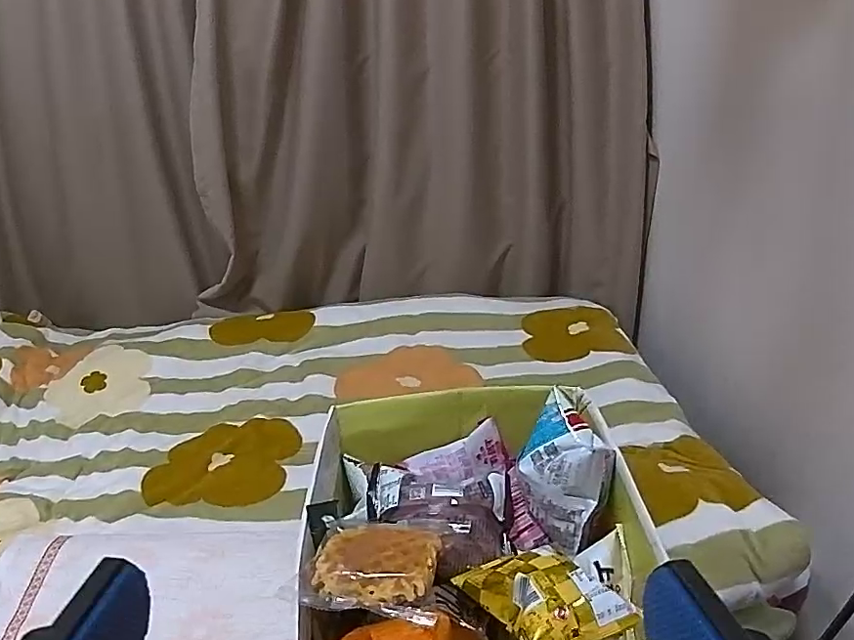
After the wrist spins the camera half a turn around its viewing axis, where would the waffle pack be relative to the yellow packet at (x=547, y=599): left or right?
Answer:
right
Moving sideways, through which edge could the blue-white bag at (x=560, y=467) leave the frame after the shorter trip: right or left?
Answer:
right
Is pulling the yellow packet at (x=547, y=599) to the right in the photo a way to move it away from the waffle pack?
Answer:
yes
